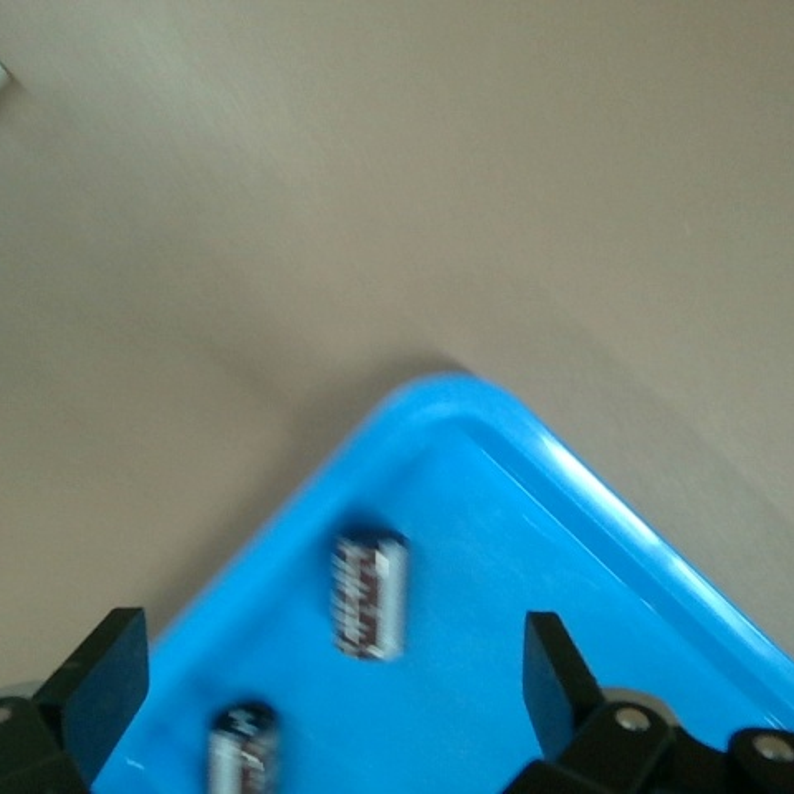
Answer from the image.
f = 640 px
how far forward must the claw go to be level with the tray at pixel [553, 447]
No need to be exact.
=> 8 centimetres.
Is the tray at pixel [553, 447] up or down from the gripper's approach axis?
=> Up.
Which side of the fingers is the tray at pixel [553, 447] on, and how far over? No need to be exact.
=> Right 8 centimetres.
